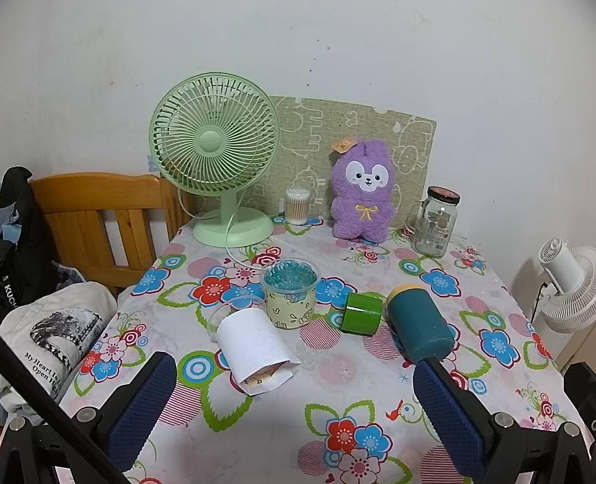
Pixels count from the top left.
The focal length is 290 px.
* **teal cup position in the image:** (420,326)
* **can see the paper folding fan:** N
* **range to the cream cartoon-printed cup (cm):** 32.9
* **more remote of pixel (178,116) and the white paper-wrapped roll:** pixel (178,116)
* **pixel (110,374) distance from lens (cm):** 26.4
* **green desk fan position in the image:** (215,158)
